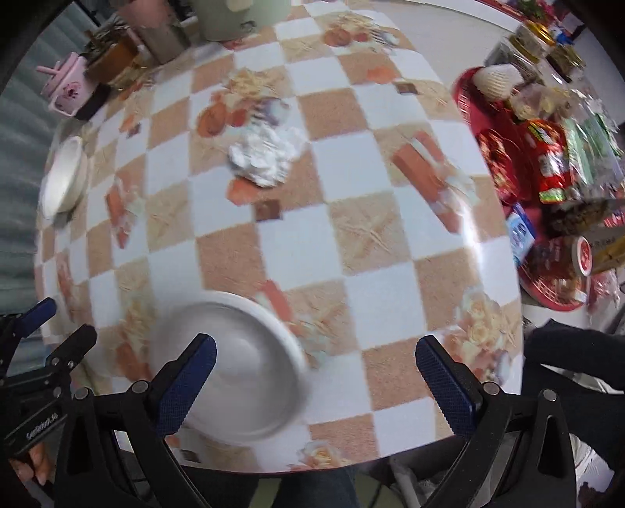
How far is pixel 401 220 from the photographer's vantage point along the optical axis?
0.21 meters

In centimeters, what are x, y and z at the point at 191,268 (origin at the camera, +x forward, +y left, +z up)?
(20.4, 11.6, -0.6)

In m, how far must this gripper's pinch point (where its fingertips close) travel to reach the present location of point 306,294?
0.07

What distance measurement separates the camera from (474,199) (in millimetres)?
212

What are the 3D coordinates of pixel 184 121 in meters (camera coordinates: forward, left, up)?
(0.238, 0.169, 0.179)

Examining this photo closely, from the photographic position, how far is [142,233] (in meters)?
0.21

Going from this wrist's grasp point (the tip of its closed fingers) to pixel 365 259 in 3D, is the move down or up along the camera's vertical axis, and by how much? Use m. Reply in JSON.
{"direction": "up", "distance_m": 0.039}

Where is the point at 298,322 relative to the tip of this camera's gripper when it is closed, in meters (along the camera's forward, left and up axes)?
(0.069, 0.016, -0.014)

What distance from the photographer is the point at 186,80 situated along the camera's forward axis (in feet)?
0.84

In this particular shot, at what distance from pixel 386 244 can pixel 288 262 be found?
0.283ft

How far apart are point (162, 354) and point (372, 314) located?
20.8 cm

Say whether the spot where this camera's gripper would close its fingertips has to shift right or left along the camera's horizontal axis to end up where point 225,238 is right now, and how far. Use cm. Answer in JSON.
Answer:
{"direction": "left", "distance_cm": 8.3}

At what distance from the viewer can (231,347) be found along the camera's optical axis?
204mm

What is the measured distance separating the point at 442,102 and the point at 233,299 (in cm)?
34.3

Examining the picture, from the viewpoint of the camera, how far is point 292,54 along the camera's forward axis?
25.2 centimetres

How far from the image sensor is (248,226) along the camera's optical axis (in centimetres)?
20.9

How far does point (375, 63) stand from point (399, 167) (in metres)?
0.19

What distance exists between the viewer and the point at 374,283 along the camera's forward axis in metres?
0.20

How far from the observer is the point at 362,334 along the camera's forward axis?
19.6cm

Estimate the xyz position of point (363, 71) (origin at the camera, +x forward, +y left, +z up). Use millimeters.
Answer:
(243, -63, 252)

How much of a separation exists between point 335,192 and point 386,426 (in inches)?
8.86

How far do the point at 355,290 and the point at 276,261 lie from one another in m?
0.07
